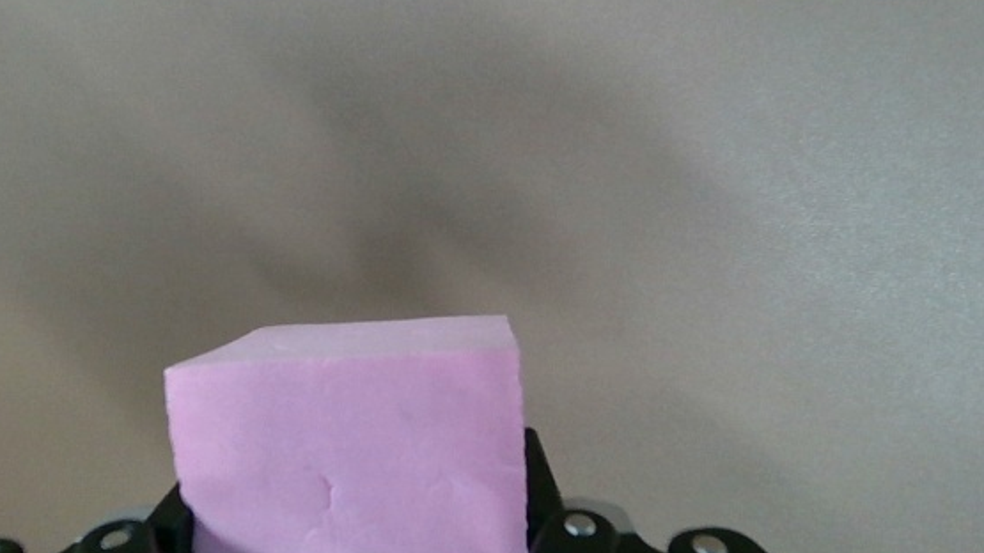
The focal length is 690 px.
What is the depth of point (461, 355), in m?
0.110
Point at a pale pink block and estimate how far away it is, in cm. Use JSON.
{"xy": [348, 456], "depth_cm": 11.1}
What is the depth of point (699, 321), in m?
0.258
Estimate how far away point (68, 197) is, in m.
0.348
